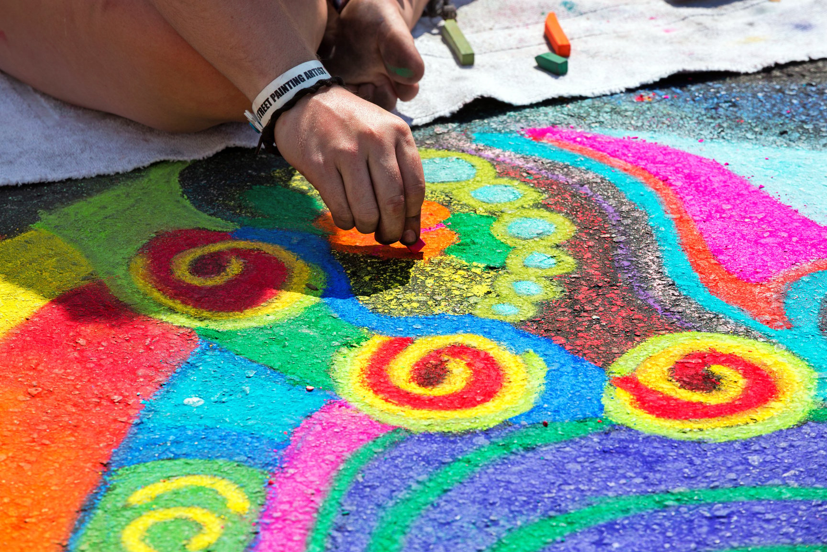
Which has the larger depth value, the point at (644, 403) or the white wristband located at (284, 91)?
The white wristband located at (284, 91)
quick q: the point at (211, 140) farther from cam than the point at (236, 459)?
Yes
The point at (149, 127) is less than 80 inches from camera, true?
Yes
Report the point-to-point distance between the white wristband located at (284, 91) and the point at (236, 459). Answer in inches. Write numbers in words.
Twelve inches
